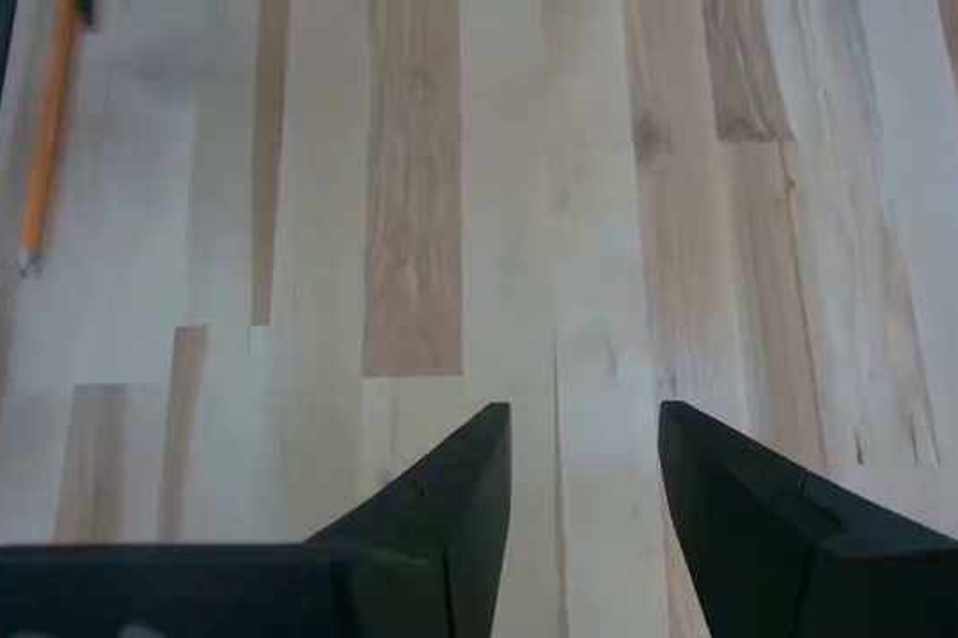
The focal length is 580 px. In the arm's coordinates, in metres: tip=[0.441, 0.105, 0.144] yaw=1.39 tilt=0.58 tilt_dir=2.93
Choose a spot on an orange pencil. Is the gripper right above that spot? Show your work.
Orange pencil: at (54, 87)
Where the gripper would land: (548, 438)
Offset right in the picture ≈ -0.251 m
Offset up in the picture ≈ 0.174 m
Picture right, in the arm's axes = (cos(yaw), sin(yaw)) = (cos(1.39), sin(1.39)) = (0.180, 0.984)
Picture up, in the arm's axes = (-sin(yaw), cos(yaw)) = (-0.984, 0.180)
Move = offset right × picture right + offset up × picture up = -0.251 × (0.180, 0.984) + 0.174 × (-0.984, 0.180) = (-0.216, -0.216) m
Goal = tip + move = (0.441, 0.105) + (-0.216, -0.216) = (0.225, -0.111) m
Length of the move = √((-0.216)² + (-0.216)²) = 0.305 m
Lined up (within 0.02 m)? 0.305 ≥ 0.02, so no
